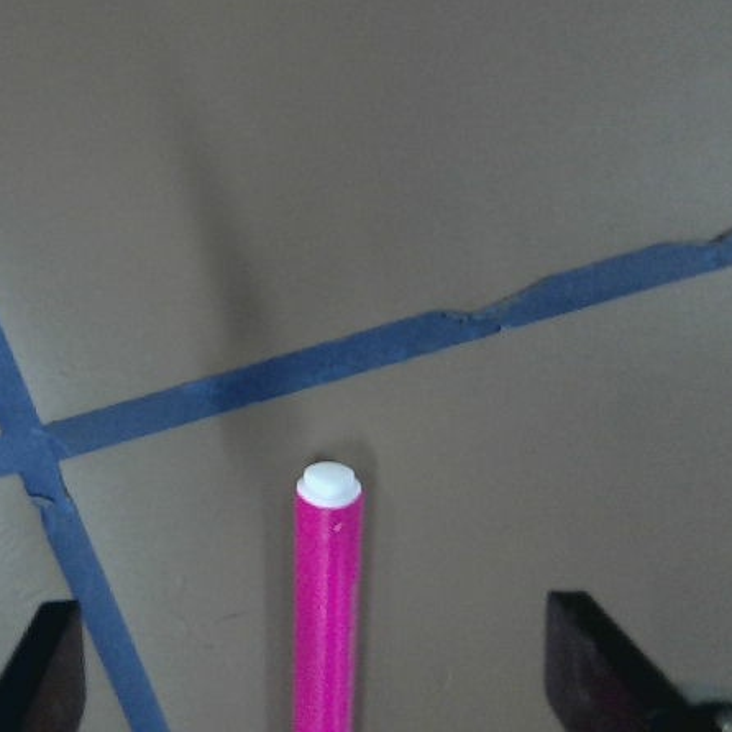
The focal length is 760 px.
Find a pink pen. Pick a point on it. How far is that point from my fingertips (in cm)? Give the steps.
Where the fingertips would meet: pixel (310, 618), depth ≈ 16.0 cm
Pink pen: pixel (327, 489), depth ≈ 17.8 cm
Ahead = object depth - fingertip depth = 17.8 - 16.0 = 1.8 cm
Right of the fingertips ≈ 0.5 cm
Down from the fingertips ≈ -2.3 cm
Distance = sqrt(ahead^2 + right^2 + down^2) = sqrt(1.8^2 + 0.5^2 + (-2.3)^2) = 3.0 cm
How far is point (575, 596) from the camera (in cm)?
14.0
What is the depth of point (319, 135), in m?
0.158
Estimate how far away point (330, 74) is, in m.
0.155
